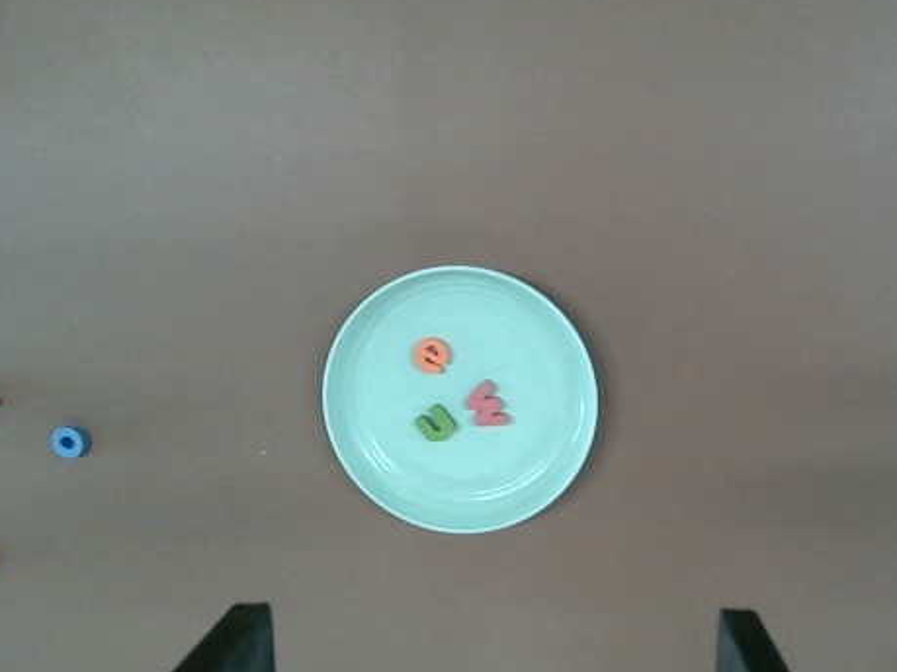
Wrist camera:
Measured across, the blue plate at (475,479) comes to 19.9 cm.
